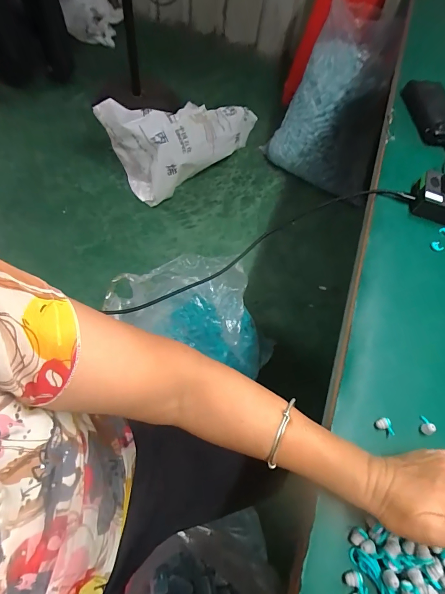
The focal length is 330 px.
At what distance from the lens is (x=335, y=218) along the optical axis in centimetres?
139.4

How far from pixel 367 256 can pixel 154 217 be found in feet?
3.391

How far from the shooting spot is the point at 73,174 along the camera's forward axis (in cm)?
137.5

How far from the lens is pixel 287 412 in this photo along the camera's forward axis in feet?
1.023

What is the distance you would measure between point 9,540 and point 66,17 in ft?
7.276

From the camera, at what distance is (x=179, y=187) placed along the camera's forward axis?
1.404 m

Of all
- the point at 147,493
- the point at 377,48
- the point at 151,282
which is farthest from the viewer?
the point at 377,48

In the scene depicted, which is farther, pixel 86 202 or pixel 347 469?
pixel 86 202

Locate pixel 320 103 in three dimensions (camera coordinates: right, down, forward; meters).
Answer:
(0.356, -0.701, 1.192)

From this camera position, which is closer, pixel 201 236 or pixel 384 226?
pixel 384 226

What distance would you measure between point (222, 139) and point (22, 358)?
1237 millimetres

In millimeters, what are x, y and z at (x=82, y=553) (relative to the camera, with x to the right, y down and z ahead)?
(-133, 243, 312)

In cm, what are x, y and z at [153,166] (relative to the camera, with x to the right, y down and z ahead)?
(-26.7, -50.3, 126.6)

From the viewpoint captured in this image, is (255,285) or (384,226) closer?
(384,226)

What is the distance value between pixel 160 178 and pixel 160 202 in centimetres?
9.2

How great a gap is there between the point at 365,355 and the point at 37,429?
13.68 inches

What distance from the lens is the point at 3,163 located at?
130.0 centimetres

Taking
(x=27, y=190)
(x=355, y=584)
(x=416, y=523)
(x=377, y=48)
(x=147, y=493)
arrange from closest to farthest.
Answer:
(x=416, y=523) → (x=355, y=584) → (x=147, y=493) → (x=377, y=48) → (x=27, y=190)

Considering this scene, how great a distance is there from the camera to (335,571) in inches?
11.73

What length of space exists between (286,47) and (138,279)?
2100 mm

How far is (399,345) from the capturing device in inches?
16.23

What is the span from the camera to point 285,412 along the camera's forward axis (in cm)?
31.2

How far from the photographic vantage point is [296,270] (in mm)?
1295
